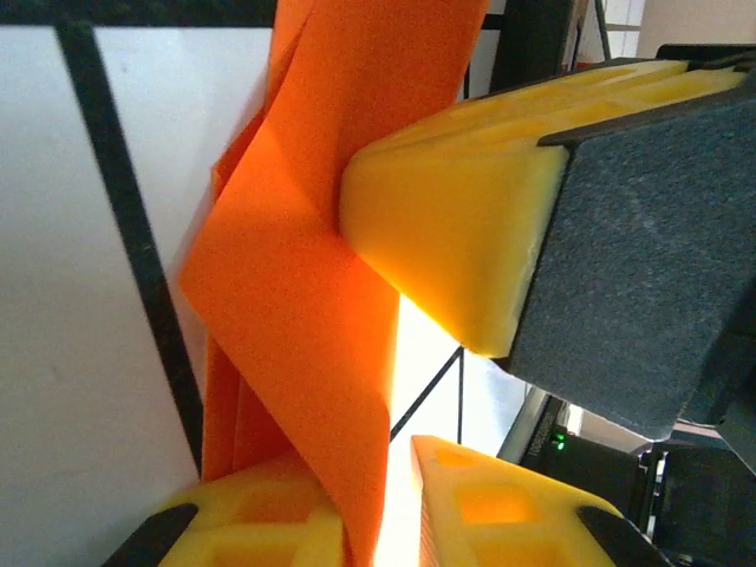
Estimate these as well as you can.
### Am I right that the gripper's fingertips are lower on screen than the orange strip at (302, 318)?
yes

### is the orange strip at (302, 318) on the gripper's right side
no

